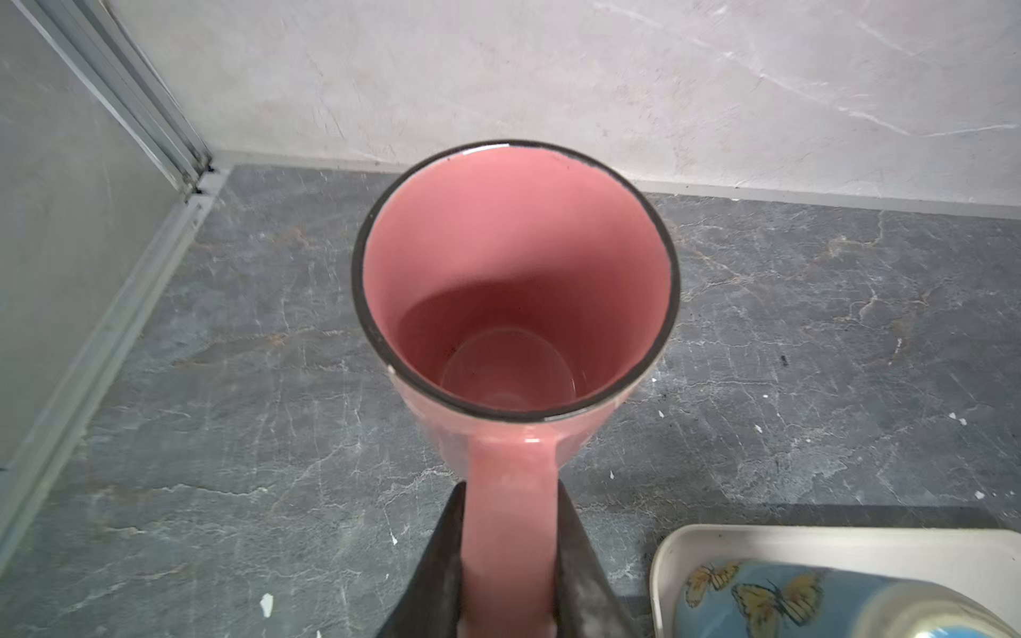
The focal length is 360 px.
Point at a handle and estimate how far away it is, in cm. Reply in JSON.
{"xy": [508, 535], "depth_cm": 6.9}
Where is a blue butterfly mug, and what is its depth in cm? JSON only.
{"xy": [753, 599], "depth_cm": 16.3}
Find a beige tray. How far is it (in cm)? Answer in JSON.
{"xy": [870, 548], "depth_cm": 22.6}
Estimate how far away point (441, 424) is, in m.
0.080
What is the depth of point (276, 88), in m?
0.335
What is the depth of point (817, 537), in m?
0.225
